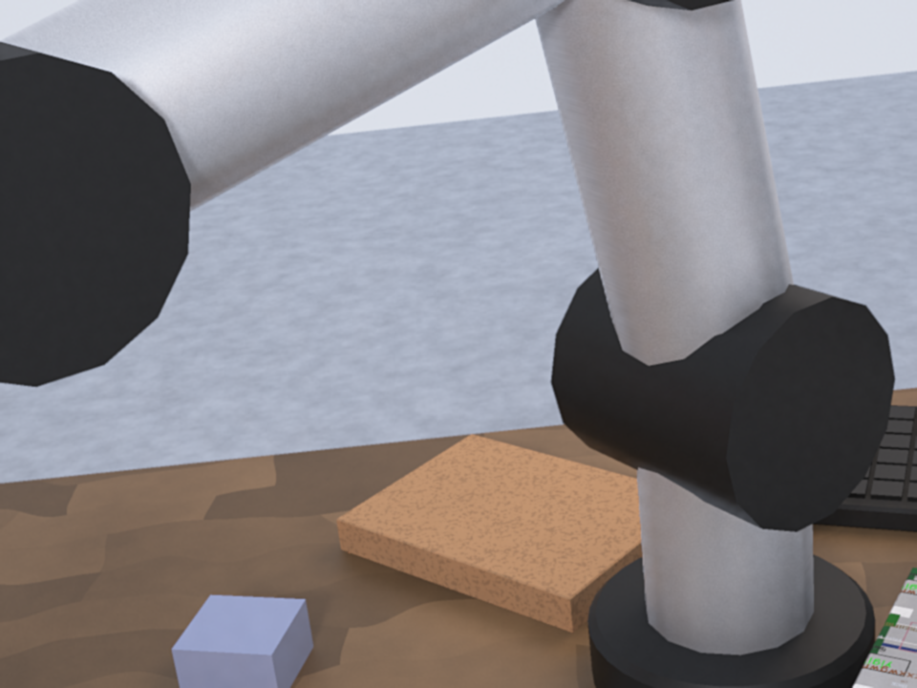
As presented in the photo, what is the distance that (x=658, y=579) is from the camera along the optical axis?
2.132 ft

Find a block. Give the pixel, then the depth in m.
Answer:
(244, 643), 0.706 m

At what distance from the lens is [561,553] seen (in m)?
0.765

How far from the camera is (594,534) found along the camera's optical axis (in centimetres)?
78.0

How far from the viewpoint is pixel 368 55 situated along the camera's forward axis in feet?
1.558

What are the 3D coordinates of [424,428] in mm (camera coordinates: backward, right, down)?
(-2823, -65, 162)

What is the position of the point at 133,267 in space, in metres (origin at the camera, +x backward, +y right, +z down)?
(-0.452, -0.099, -0.024)

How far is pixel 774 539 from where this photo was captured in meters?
0.623

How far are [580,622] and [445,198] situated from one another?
352.0 cm

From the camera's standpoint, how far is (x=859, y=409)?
0.608m

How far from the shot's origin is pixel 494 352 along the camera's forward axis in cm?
313.3

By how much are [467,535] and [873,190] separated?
129.58 inches

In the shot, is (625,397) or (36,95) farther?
(625,397)

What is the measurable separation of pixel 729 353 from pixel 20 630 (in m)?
0.433

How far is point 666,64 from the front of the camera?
1.721 ft

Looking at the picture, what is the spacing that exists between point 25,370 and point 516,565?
0.373 m

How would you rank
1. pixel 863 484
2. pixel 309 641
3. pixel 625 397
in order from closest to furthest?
1. pixel 625 397
2. pixel 309 641
3. pixel 863 484

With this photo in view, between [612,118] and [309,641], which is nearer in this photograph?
[612,118]
